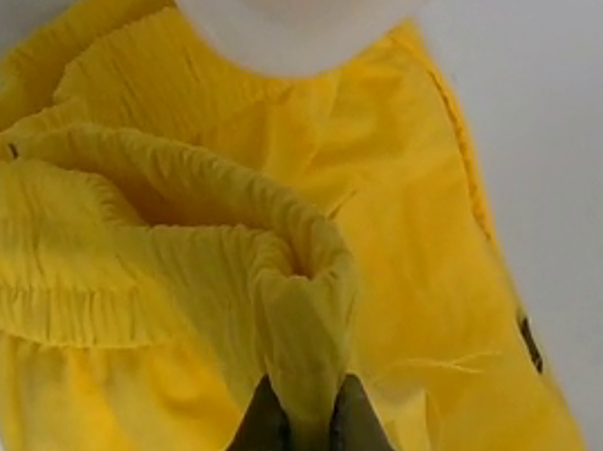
Operator: Who's farther from the camera here, pixel (382, 196) or pixel (79, 317)?
Robot: Pixel (382, 196)
Operator: Please report the distance between the lens and pixel (527, 241). Report lengths in cm.
Robot: 49.0 cm
Operator: Please compute the straight-line distance between pixel (285, 407) and pixel (595, 155). Report lengths in cm.
Robot: 41.6 cm
Operator: How far does pixel (595, 155) lie from the point of view of this shot, in cm?
Robot: 50.1 cm
Operator: Which of pixel (548, 72) and pixel (285, 407) is the camera farther from?
Robot: Pixel (548, 72)
